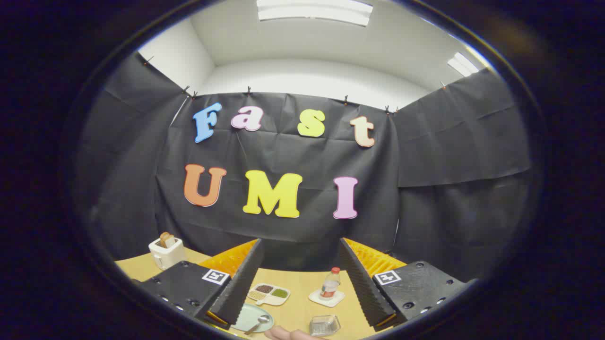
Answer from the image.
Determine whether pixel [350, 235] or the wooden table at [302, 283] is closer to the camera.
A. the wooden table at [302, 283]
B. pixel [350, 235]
A. the wooden table at [302, 283]
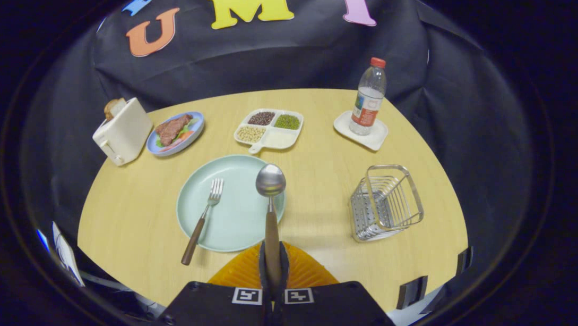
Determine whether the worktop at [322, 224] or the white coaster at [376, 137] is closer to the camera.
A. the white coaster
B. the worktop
B. the worktop
